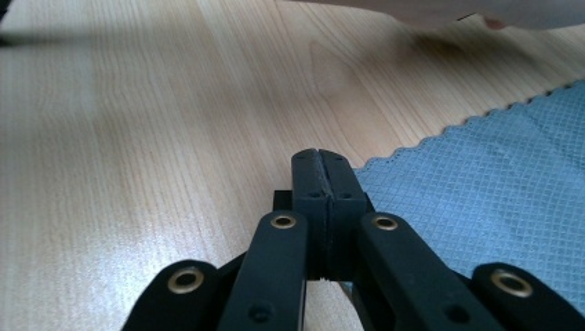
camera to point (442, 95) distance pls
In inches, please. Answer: Its depth is about 5.7 inches.
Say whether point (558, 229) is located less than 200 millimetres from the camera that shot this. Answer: Yep.
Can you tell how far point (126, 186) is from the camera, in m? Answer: About 0.109 metres from the camera.
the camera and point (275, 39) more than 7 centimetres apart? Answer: Yep.
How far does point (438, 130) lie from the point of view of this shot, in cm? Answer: 13.6 centimetres or so.
